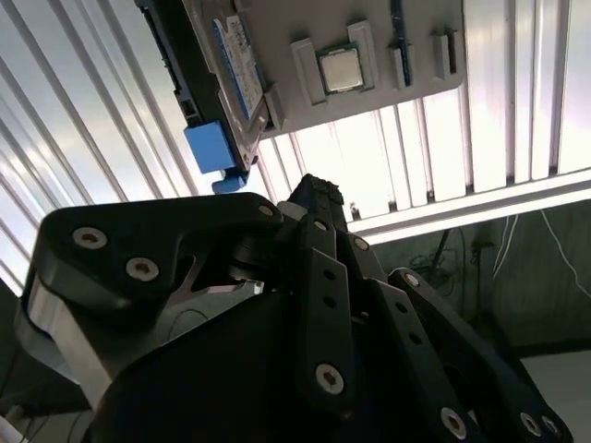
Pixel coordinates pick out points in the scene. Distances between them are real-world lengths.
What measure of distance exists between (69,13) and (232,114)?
227 millimetres

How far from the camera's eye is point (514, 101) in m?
0.33

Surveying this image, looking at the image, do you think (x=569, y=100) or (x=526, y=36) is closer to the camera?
(x=526, y=36)

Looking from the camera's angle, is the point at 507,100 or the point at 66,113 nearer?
the point at 507,100

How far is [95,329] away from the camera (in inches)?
2.65

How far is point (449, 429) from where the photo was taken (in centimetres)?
6.3

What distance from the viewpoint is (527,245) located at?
55.09 inches

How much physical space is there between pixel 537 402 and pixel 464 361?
1.7 centimetres

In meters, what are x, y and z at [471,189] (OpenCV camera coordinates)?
(0.187, -0.032, 0.383)

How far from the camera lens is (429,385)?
71mm

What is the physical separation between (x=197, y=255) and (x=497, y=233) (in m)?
1.51

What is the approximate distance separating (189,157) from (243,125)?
0.17 metres

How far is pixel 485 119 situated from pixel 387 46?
11.9cm

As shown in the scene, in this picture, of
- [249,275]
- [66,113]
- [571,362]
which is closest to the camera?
[249,275]

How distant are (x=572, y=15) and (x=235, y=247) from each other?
354mm

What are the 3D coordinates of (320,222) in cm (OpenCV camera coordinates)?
(0.9, 0.1, 12.7)

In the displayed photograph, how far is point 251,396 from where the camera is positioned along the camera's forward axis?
62 millimetres

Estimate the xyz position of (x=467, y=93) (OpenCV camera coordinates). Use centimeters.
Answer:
(15.8, -11.5, 33.0)

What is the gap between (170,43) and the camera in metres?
0.17

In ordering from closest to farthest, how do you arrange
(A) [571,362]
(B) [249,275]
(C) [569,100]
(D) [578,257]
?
(B) [249,275] → (C) [569,100] → (D) [578,257] → (A) [571,362]

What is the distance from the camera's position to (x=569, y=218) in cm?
134.0

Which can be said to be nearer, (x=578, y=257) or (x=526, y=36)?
(x=526, y=36)

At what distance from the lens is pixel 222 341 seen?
0.229 feet
